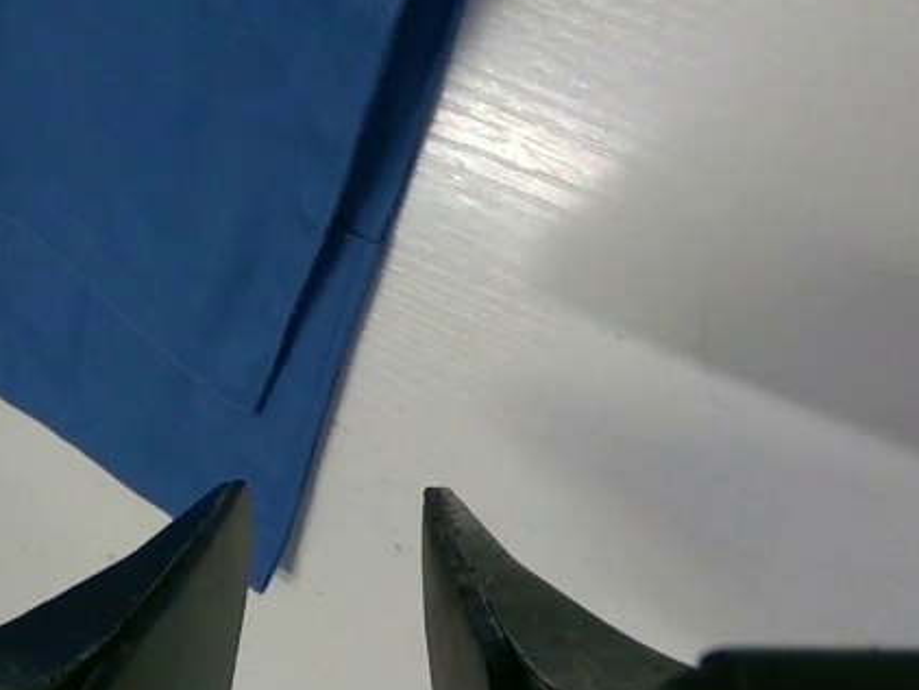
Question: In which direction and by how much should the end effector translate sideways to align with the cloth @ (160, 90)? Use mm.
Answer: Left by 46 mm.

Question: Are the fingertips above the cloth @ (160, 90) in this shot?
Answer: No.

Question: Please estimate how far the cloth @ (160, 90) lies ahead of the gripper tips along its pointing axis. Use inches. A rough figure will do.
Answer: 4 in.

